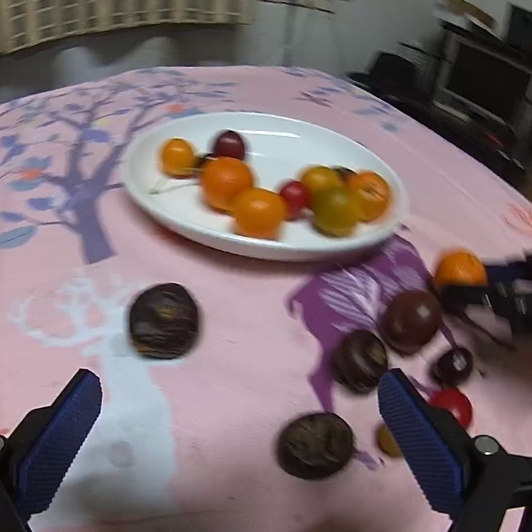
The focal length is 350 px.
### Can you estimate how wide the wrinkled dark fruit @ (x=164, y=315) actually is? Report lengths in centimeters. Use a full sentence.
The width across the wrinkled dark fruit @ (x=164, y=315) works out to 3.9 centimeters.

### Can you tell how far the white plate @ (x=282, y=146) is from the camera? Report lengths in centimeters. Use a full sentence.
Along the camera's viewing axis, the white plate @ (x=282, y=146) is 37.4 centimeters out.

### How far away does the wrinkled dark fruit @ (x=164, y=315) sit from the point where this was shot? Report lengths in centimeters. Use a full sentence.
The camera sees the wrinkled dark fruit @ (x=164, y=315) at a depth of 18.6 centimeters.

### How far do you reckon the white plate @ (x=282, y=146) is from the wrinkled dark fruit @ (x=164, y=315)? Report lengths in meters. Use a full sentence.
The actual distance between the white plate @ (x=282, y=146) and the wrinkled dark fruit @ (x=164, y=315) is close to 0.271 meters.

